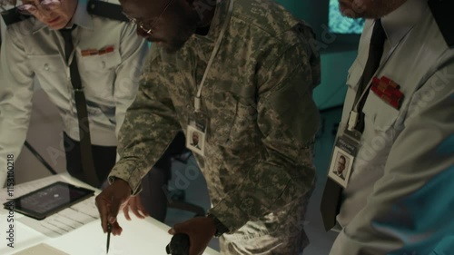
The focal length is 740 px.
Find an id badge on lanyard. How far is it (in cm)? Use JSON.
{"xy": [350, 140], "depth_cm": 169.1}
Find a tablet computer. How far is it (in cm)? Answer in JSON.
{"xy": [48, 200], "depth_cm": 209.1}
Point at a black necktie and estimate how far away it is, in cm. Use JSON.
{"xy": [368, 73], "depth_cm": 167.0}
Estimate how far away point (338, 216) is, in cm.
176.4
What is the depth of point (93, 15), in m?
2.239
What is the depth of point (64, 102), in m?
2.393
